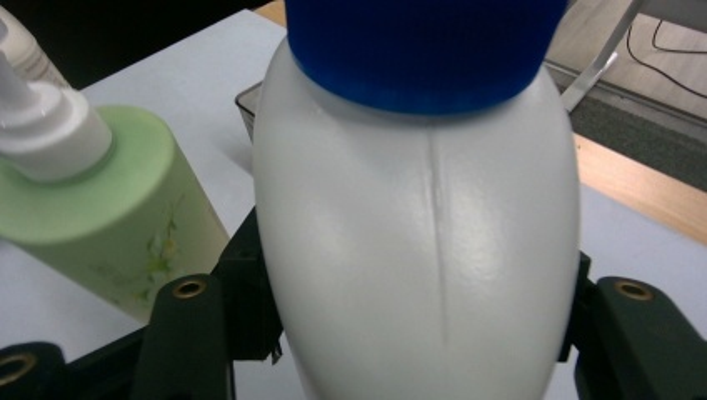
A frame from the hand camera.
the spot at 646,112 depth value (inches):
54.0
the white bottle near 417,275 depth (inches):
2.5
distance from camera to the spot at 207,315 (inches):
2.4
